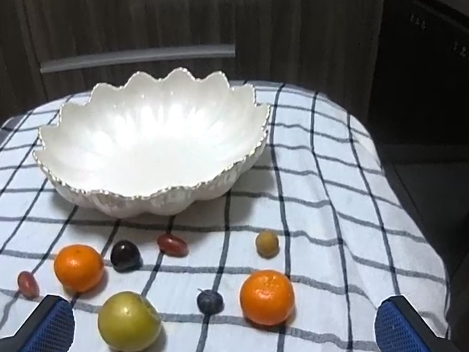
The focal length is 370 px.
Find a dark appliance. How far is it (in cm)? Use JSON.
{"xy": [460, 60], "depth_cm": 53.2}
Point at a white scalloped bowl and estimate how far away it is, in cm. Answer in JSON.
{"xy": [167, 144], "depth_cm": 48.3}
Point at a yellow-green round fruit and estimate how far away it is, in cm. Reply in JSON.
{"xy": [127, 322], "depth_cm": 24.2}
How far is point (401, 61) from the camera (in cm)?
78.1
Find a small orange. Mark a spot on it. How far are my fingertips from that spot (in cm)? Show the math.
Where the fingertips would meet: at (227, 289), depth ≈ 12.9 cm
Small orange: at (267, 298), depth ≈ 26.6 cm
Ahead = object depth − fingertip depth = 26.6 − 12.9 = 13.7 cm
Right of the fingertips ≈ 3.1 cm
Down from the fingertips ≈ 4.6 cm
Straight-line distance = √(ahead² + right² + down²) = √(13.7² + 3.1² + 4.6²) = 14.8 cm
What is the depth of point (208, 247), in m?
0.351
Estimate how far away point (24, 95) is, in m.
1.014
